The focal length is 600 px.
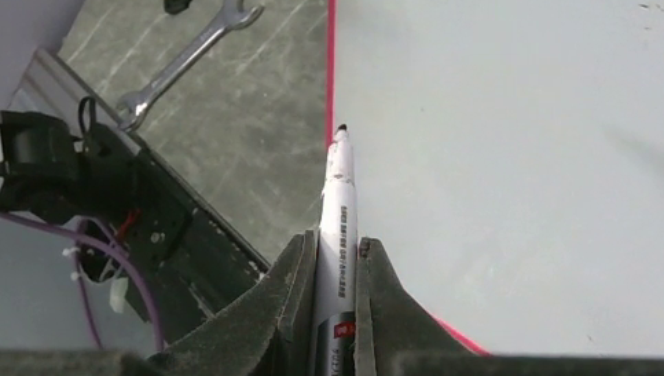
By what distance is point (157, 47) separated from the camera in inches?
26.17

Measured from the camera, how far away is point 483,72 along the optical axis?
31.0 centimetres

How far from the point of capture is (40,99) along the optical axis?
775mm

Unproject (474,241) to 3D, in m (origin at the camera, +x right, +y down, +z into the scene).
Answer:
(0.086, 0.032, 0.356)

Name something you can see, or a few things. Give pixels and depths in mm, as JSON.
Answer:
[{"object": "white marker", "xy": [336, 196], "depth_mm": 154}, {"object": "steel wrench", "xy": [187, 51], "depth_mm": 627}]

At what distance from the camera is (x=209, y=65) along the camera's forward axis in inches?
24.04

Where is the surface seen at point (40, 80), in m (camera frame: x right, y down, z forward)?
(-0.376, -0.139, 0.784)

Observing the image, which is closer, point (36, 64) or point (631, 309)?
point (631, 309)

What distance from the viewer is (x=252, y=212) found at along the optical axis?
547 mm

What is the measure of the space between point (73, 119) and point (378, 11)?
0.500 metres

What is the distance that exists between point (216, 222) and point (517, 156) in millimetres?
334

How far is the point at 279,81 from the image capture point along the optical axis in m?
0.553

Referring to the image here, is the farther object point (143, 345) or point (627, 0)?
point (143, 345)

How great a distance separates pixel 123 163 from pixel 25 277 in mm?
224

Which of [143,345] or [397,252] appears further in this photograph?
[143,345]

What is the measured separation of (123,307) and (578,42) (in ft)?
1.687

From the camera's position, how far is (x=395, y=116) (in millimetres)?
372

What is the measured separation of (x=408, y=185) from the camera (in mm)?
385
